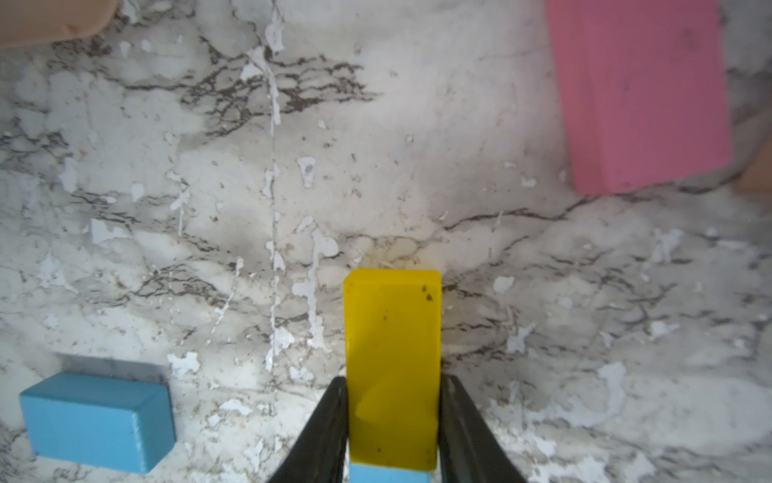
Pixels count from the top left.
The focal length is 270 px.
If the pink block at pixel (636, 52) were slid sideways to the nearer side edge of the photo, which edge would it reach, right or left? Right.
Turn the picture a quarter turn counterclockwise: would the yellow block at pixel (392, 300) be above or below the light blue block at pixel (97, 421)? Above.
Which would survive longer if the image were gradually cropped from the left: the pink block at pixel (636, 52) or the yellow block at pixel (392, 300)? The pink block.
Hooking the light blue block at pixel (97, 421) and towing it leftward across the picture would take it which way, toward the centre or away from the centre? Away from the centre.
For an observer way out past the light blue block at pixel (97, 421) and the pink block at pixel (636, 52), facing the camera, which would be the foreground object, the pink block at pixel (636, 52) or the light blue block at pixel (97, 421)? The light blue block.
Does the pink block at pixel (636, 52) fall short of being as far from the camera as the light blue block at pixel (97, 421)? Yes.
